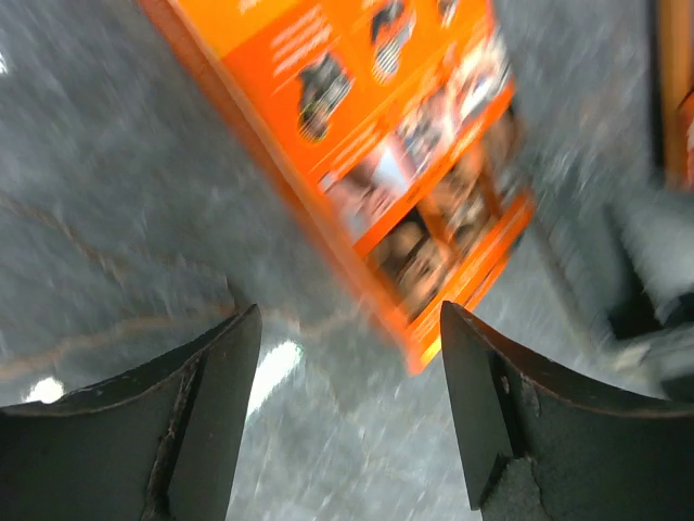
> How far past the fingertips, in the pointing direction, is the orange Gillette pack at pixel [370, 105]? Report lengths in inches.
1.6
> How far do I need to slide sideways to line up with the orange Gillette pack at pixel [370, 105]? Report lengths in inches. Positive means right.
0.3
